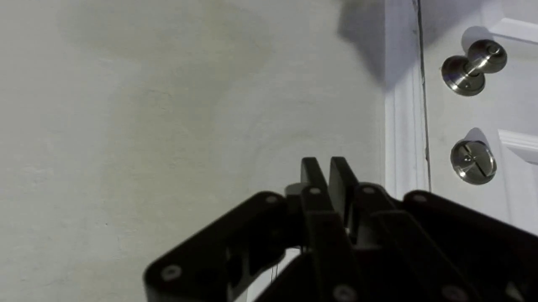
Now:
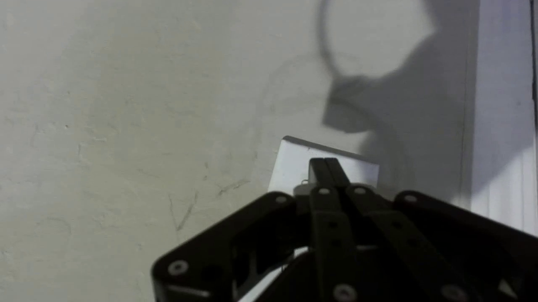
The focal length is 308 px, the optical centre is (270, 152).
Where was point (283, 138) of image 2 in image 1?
hidden
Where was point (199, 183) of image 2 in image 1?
hidden
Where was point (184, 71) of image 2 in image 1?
[184, 170]
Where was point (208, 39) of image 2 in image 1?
[198, 142]
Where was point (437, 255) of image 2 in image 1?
on the gripper
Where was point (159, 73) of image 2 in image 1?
[166, 174]
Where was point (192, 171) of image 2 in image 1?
hidden
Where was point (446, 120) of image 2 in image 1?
hidden
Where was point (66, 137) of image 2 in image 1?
[107, 232]
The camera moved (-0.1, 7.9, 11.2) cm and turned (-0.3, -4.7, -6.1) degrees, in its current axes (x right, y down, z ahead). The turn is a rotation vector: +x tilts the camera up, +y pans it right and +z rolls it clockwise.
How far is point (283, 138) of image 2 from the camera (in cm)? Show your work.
Same point in image 1: hidden, so can't triangulate
Estimated depth ≈ 24.9 cm
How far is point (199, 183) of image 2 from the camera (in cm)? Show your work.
Same point in image 1: hidden, so can't triangulate
Estimated depth ≈ 23.2 cm
